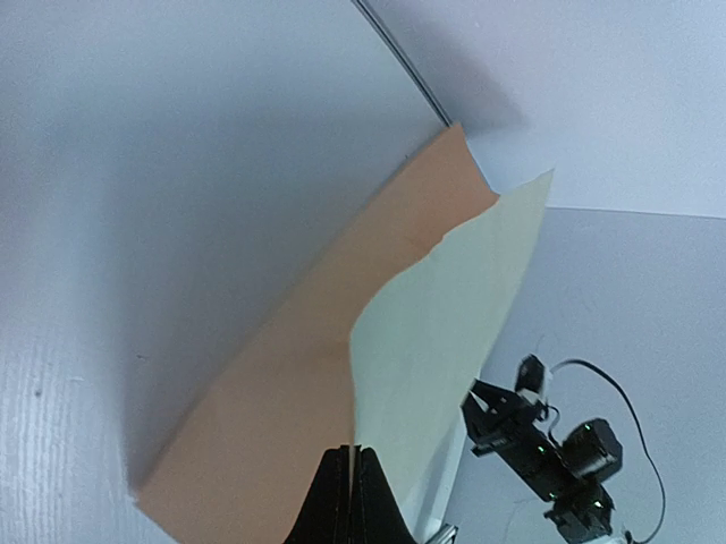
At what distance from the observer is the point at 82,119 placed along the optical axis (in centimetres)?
15.0

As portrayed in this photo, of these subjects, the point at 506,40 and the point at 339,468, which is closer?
the point at 339,468

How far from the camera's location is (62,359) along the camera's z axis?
0.494 ft

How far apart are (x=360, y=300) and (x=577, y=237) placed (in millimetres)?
667

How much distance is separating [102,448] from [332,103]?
0.301 meters

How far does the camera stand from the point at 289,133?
0.887 ft

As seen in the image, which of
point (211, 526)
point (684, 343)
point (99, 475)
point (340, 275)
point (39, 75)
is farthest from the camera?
point (684, 343)

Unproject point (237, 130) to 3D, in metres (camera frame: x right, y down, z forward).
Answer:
(-0.075, -0.087, 0.232)

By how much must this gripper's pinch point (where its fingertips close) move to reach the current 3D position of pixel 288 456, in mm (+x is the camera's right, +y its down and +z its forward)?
(-44, 76, 141)

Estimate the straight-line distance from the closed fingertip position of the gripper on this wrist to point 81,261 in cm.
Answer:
15.8

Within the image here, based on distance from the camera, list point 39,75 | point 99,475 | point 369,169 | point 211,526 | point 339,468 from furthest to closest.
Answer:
1. point 369,169
2. point 211,526
3. point 99,475
4. point 39,75
5. point 339,468

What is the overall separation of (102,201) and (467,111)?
0.516 metres

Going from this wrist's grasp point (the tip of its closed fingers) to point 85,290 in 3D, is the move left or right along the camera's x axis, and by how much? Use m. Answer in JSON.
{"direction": "left", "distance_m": 0.134}

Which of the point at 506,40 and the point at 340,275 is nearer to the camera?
the point at 340,275

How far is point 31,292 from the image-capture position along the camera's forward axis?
0.449 ft

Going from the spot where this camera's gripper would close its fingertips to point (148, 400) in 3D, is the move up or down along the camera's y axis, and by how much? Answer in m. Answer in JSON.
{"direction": "down", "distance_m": 0.026}

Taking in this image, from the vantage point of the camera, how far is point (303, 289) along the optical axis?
0.964 ft

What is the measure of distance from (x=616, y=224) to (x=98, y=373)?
0.895 metres

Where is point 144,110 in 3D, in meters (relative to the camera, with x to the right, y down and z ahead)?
(-0.113, -0.084, 0.178)

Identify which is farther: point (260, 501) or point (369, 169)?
point (369, 169)

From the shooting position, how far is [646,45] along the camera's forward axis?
28.8cm

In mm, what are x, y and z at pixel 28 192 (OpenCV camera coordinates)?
(-150, -34, 132)

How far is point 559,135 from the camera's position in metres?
0.519

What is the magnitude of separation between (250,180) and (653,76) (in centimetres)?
46.4

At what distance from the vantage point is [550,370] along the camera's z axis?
2.324 ft

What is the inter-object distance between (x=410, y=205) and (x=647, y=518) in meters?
0.771

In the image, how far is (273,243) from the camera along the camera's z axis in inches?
10.55
